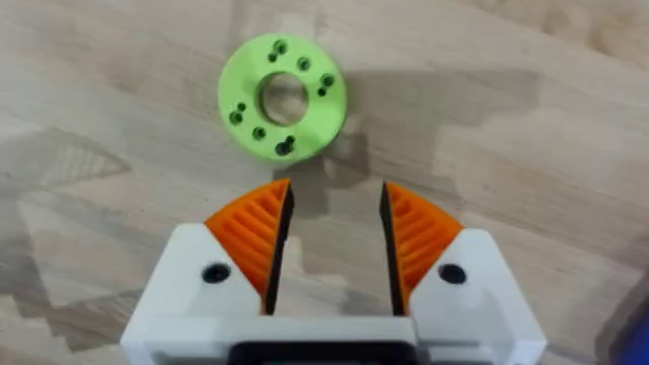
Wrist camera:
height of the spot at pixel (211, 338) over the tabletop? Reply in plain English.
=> It's 200mm up.
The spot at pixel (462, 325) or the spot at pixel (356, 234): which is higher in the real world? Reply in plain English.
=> The spot at pixel (462, 325) is higher.
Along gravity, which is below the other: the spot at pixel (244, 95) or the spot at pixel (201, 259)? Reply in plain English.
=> It's the spot at pixel (244, 95).
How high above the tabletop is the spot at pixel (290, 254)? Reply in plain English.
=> Its height is 0mm.
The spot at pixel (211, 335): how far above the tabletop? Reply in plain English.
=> It's 200mm up.
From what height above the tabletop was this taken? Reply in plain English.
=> The camera is at 278mm.
